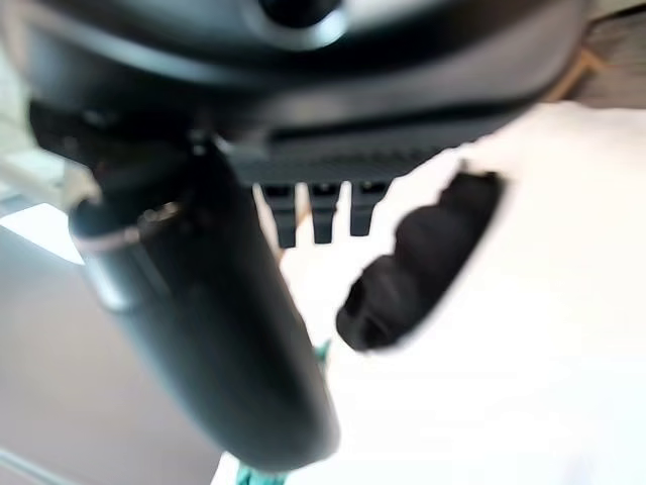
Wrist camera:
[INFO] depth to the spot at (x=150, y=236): 7.0 cm
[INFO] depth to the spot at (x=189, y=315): 7.8 cm
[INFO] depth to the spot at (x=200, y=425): 10.2 cm
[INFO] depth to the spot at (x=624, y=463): 18.0 cm
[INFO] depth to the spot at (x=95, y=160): 6.9 cm
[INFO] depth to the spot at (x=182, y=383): 9.1 cm
